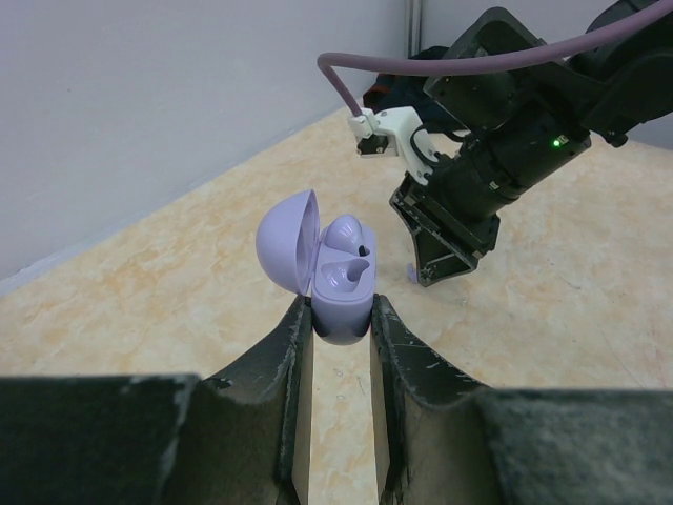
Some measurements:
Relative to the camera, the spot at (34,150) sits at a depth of 481mm.
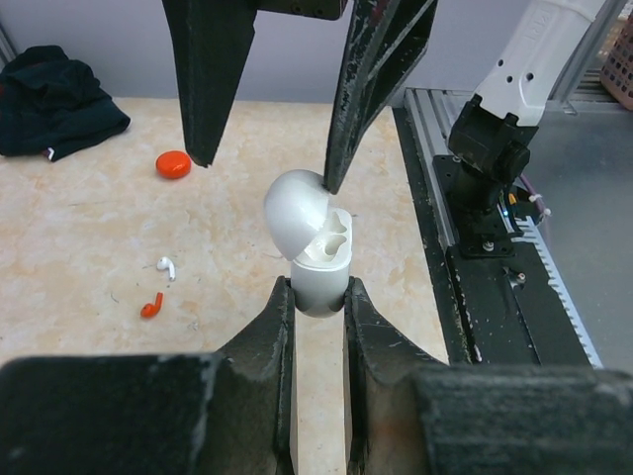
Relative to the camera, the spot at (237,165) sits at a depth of 580mm.
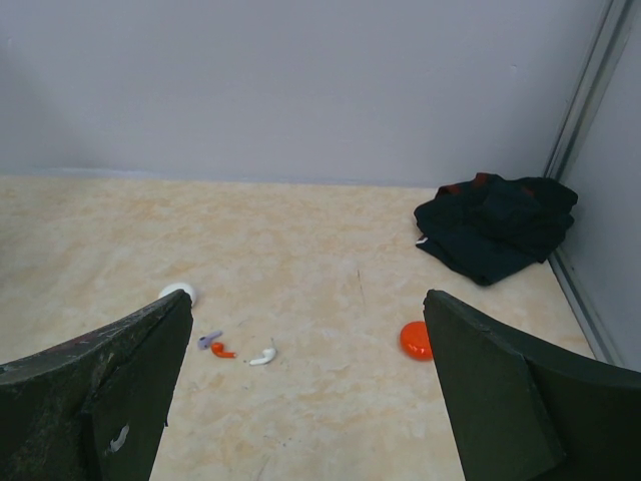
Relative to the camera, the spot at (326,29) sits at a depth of 594mm.
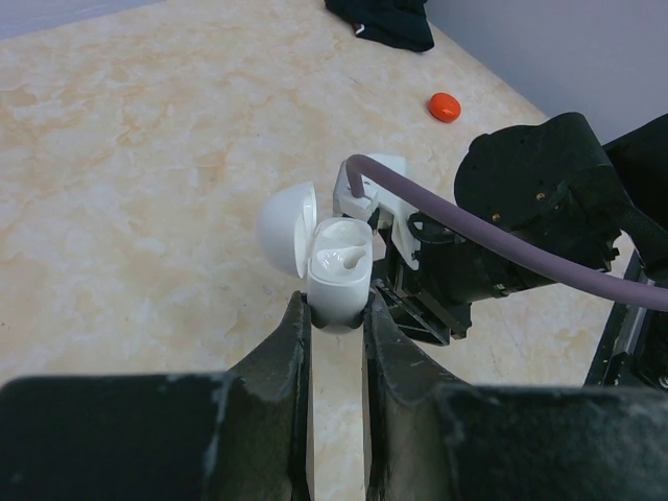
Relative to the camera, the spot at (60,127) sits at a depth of 396mm.
